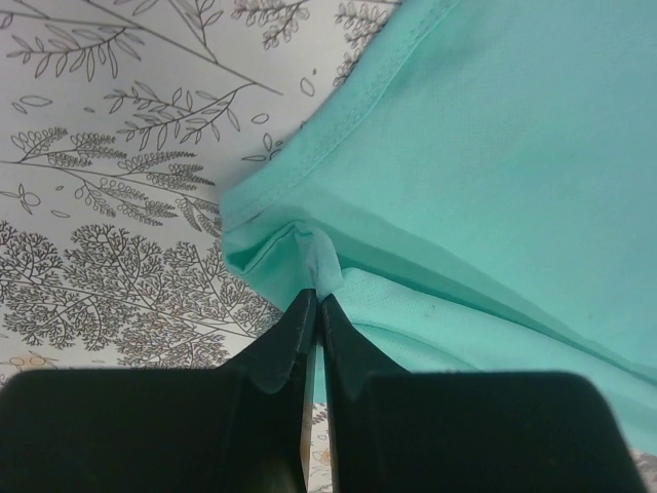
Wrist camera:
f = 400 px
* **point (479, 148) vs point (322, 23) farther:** point (479, 148)
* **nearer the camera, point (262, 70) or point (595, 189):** point (262, 70)
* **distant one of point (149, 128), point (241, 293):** point (241, 293)
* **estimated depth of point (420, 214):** 7.5 inches
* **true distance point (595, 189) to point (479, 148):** 3.0 inches
